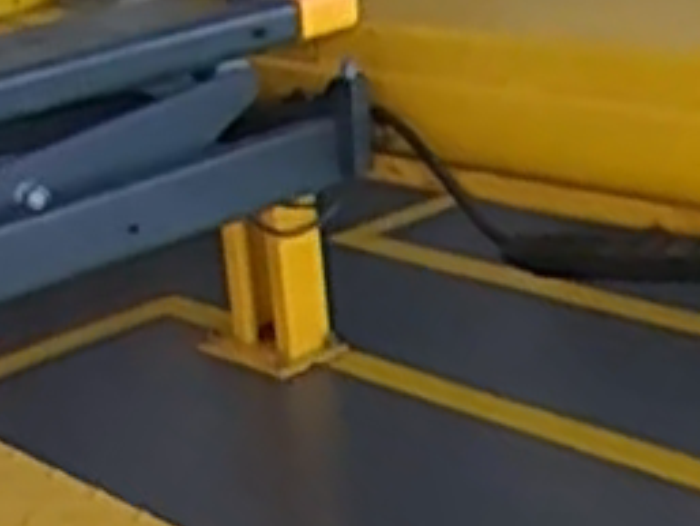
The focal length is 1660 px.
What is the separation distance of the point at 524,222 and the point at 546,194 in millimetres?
56

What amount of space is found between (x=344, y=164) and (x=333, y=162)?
2.0 cm

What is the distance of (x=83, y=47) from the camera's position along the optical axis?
175.1cm

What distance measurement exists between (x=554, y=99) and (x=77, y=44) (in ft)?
1.69

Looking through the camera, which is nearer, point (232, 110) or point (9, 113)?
point (9, 113)

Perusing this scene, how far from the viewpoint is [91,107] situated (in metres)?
1.73

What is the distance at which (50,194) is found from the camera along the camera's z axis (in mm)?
1658

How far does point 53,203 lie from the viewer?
1.66 m

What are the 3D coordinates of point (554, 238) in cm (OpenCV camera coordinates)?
(21.5, -2.5, 179.6)

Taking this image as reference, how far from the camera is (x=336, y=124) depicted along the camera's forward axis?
6.070ft

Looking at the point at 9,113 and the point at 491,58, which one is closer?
the point at 9,113

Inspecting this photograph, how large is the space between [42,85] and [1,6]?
0.69 metres

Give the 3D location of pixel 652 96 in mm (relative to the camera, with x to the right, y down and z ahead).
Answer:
(315, -173, 1791)

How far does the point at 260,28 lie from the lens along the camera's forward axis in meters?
1.80

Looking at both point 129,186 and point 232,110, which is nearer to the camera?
point 129,186

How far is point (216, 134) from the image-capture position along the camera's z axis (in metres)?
1.81

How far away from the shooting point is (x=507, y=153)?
5.971ft

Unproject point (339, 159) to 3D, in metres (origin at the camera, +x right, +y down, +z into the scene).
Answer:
(-0.013, -0.115, 1.869)

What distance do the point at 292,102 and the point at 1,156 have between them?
429 mm

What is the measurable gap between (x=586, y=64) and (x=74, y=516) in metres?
1.12

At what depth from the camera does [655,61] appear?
1.79m
